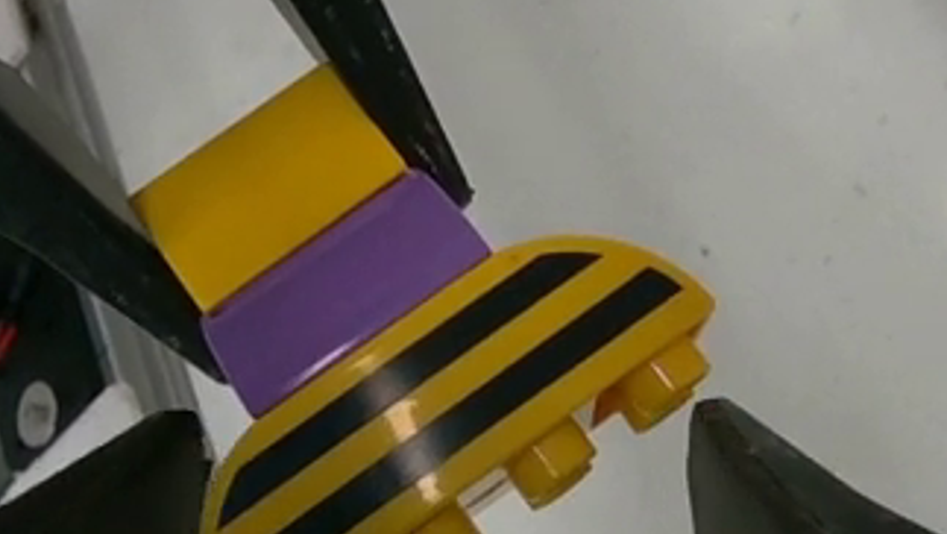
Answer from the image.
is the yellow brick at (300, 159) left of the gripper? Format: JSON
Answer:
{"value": true}
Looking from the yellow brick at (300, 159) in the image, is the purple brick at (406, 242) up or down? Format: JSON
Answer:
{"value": "down"}
